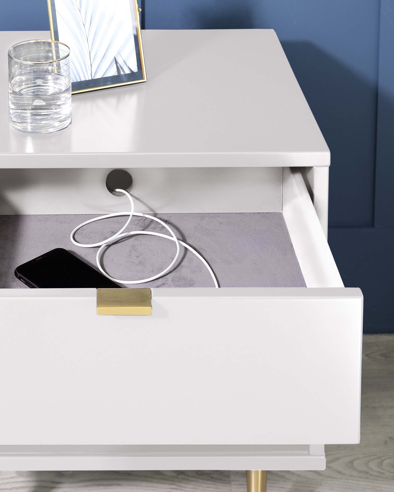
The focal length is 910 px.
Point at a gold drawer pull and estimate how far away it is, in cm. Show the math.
Pixel: (124, 301)
Endpoints: (97, 301), (151, 301)
Size in pixels = 151 − 97 = 54 px
Real size ≈ 5.4 cm
Depth = focal length × real size ÷ size in pixels = 910 × 5.4 ÷ 54 = 91.0 cm
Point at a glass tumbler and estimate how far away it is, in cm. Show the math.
Pixel: (39, 86)
Endpoints: (39, 39), (40, 133)
Size in pixels = √((40 − 39)² + (133 − 39)²) = 94 px
Real size ≈ 10.8 cm
Depth = focal length × real size ÷ size in pixels = 910 × 10.8 ÷ 94 = 104.6 cm
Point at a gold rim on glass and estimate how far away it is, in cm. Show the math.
Pixel: (39, 62)
Endpoints: (8, 53), (69, 50)
Size in pixels = √((69 − 8)² + (53 − 50)²) = 61 px
Real size ≈ 6.9 cm
Depth = focal length × real size ÷ size in pixels = 910 × 6.9 ÷ 61 = 102.9 cm
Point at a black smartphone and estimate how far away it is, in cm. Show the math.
Pixel: (60, 272)
Endpoints: (16, 268), (119, 286)
Size in pixels = √((119 − 16)² + (286 − 268)²) = 105 px
Real size ≈ 12.6 cm
Depth = focal length × real size ÷ size in pixels = 910 × 12.6 ÷ 105 = 109.2 cm
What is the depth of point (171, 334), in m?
0.922
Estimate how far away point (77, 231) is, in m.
1.208
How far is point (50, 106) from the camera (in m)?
1.038
